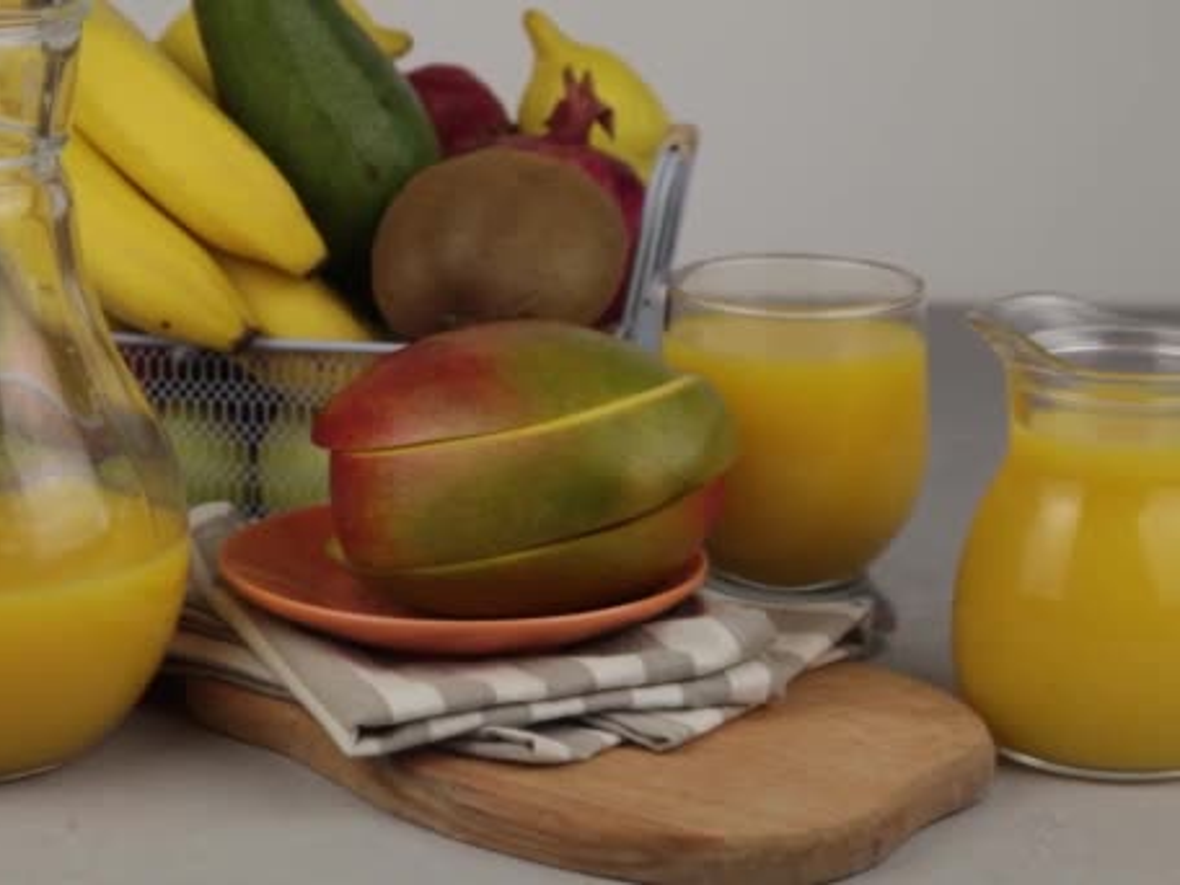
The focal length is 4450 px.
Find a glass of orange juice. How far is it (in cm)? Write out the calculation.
Pixel: (808, 410)
Edges: (793, 254), (826, 591)
Apparent span = √((826 - 793)² + (591 - 254)²) = 339 px
Real span ≈ 10.1 cm
Distance = focal length × real span / apparent span = 4450 × 10.1 / 339 = 132.6 cm
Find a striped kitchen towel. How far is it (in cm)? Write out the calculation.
Pixel: (526, 687)
Edges: (169, 661), (857, 650)
Apparent span = √((857 - 169)² + (661 - 650)²) = 688 px
Real span ≈ 18.7 cm
Distance = focal length × real span / apparent span = 4450 × 18.7 / 688 = 121.0 cm
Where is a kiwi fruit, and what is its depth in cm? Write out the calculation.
Pixel: (498, 244)
Edges: (373, 260), (624, 229)
Apparent span = √((624 - 373)² + (260 - 229)²) = 253 px
Real span ≈ 7.6 cm
Distance = focal length × real span / apparent span = 4450 × 7.6 / 253 = 133.7 cm
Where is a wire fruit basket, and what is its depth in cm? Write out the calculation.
Pixel: (301, 379)
Edges: (177, 446), (679, 229)
Apparent span = √((679 - 177)² + (446 - 229)²) = 547 px
Real span ≈ 17.0 cm
Distance = focal length × real span / apparent span = 4450 × 17.0 / 547 = 138.3 cm
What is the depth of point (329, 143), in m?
1.380
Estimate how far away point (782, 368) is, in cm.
131.4
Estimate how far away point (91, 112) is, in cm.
136.8
